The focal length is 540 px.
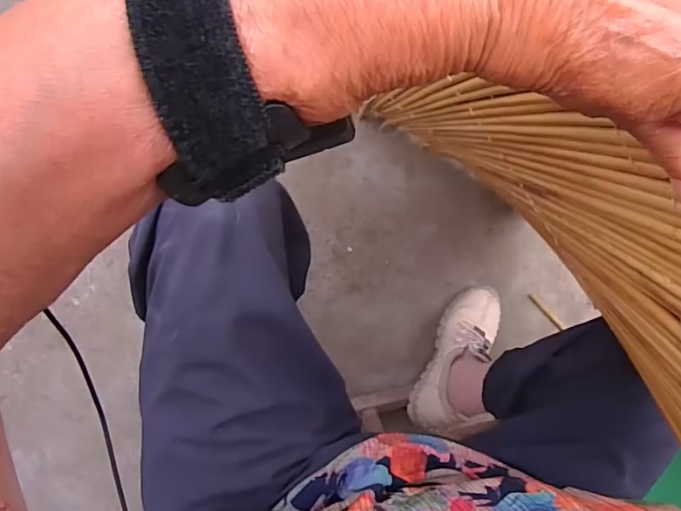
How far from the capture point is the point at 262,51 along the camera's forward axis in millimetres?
104

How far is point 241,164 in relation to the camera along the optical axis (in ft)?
0.401

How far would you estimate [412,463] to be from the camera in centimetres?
36.6

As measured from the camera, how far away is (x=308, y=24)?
4.21 inches

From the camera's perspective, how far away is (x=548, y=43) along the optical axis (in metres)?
0.121

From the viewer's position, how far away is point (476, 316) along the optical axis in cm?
78.0

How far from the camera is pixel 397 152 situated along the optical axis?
82.4 cm

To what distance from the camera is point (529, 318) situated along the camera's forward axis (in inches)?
33.47

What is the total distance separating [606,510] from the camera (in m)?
0.252
